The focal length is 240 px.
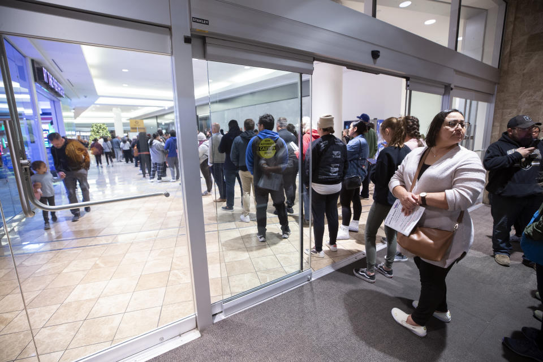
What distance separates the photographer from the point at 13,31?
1.16m

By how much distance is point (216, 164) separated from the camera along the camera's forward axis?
9.21 feet

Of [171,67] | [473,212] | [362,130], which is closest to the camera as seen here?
[171,67]

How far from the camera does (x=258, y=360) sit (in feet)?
5.32

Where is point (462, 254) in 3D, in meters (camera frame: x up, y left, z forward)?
(-0.47, -1.22, 1.55)

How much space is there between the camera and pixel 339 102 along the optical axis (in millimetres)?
4766

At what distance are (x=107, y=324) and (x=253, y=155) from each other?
1949 mm

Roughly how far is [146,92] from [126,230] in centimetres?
1042

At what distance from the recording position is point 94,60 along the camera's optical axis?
22.4 feet

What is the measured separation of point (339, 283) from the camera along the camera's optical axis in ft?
7.97

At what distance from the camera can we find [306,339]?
177 cm

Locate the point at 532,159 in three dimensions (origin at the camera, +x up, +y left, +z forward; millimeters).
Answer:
(227, -2720, 2521)

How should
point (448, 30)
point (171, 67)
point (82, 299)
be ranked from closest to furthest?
point (171, 67) → point (82, 299) → point (448, 30)

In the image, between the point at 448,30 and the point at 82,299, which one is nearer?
the point at 82,299

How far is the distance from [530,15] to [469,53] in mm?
986

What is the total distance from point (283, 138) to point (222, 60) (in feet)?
3.26

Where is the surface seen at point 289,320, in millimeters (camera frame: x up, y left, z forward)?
(-1130, -144, 1953)

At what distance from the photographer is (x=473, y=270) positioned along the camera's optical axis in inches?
104

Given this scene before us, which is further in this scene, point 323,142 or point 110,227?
point 110,227

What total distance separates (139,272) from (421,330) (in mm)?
2787

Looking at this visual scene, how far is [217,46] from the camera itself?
5.63 ft

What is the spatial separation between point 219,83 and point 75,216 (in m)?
4.48
